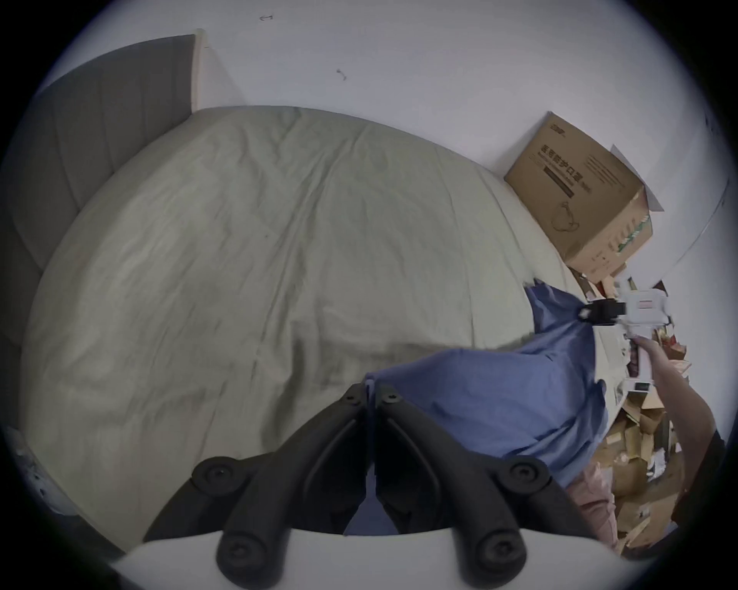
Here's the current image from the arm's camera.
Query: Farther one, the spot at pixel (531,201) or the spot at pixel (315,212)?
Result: the spot at pixel (531,201)
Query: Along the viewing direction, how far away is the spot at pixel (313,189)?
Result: about 0.328m
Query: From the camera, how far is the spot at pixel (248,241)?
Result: about 0.240m
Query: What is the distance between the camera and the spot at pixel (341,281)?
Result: about 0.252m
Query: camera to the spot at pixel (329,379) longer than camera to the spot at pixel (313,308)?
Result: no
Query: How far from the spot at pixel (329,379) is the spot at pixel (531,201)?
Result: about 1.105m
